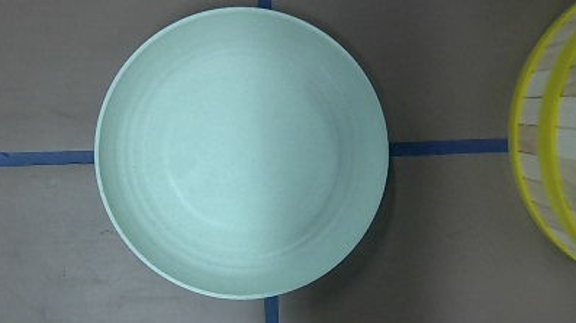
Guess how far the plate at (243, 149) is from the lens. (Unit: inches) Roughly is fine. Roughly 19 in.
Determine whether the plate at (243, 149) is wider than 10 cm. Yes.
